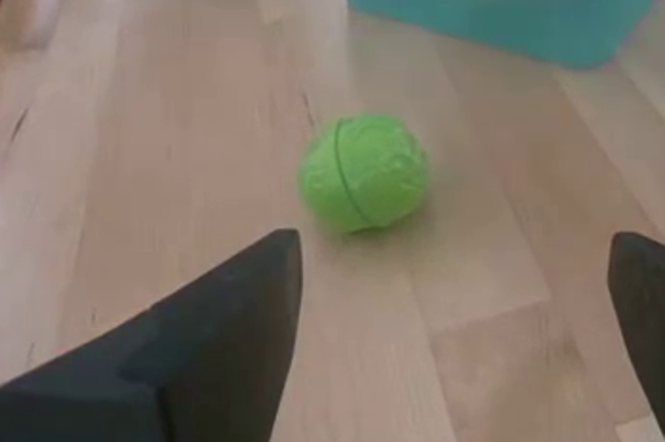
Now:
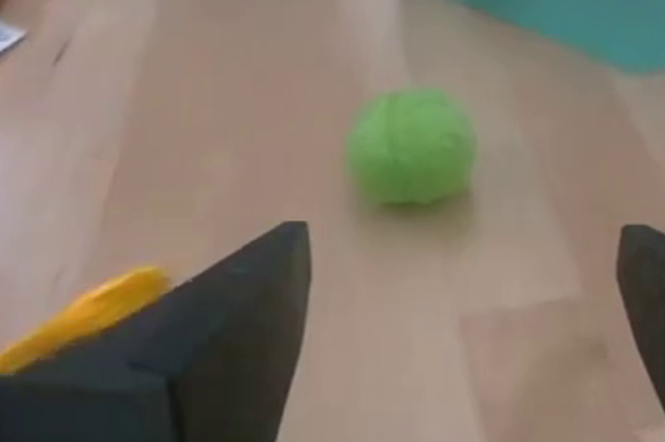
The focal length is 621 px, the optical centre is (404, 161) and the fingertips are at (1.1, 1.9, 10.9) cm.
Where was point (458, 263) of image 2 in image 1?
[423, 282]
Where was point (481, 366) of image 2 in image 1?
[453, 378]
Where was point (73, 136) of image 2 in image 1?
[36, 207]
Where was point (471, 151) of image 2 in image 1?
[423, 169]
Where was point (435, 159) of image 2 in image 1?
[387, 181]
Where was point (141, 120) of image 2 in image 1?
[103, 182]
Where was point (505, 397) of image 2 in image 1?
[480, 406]
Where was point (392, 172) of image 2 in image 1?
[347, 199]
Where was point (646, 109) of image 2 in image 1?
[593, 103]
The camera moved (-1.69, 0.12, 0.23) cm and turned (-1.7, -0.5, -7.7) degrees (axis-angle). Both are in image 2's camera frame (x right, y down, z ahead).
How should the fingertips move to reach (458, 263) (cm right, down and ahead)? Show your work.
Same point in image 1: (423, 282)
Lens distortion: small
Without the rotation = (423, 282) rotated by (1.7, 0.5, 7.7) degrees = (413, 265)
Shift in x = 413 - 458 = -45 px
Pixels from centre = 413 - 404 = 9 px
Depth = (focal length · move right - pixels from centre · move ahead) / shift = (621 · (-1.69) - 9 · 0.23) / (-45) = (-1049.49 - 2.07) / (-45) = -1051.56 / (-45) = 23.4 cm
Right of the camera = (x - centre x) · depth / focal length = (458 - 404) · 23.4 / 621 = 2.0 cm
Down from the camera = (y - centre y) · depth / focal length = (263 - 161) · 23.4 / 621 = 3.8 cm
Offset = (right, down, depth) - fingertips = (2.0, 3.8, 23.4) - (1.1, 1.9, 10.9) = (0.9, 1.9, 12.5) cm
Between the fingers? no
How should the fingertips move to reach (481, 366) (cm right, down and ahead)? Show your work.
Same point in image 1: (453, 378)
Lens distortion: small
Without the rotation = (453, 378) rotated by (1.7, 0.5, 7.7) degrees = (430, 363)
Shift in x = 430 - 481 = -51 px
Pixels from centre = 430 - 404 = 26 px
Depth = (focal length · move right - pixels from centre · move ahead) / shift = (621 · (-1.69) - 26 · 0.23) / (-51) = (-1049.49 - 5.98) / (-51) = -1055.47 / (-51) = 20.7 cm
Right of the camera = (x - centre x) · depth / focal length = (481 - 404) · 20.7 / 621 = 2.6 cm
Down from the camera = (y - centre y) · depth / focal length = (366 - 161) · 20.7 / 621 = 6.8 cm
Offset = (right, down, depth) - fingertips = (2.6, 6.8, 20.7) - (1.1, 1.9, 10.9) = (1.5, 4.9, 9.8) cm
Between the fingers? no
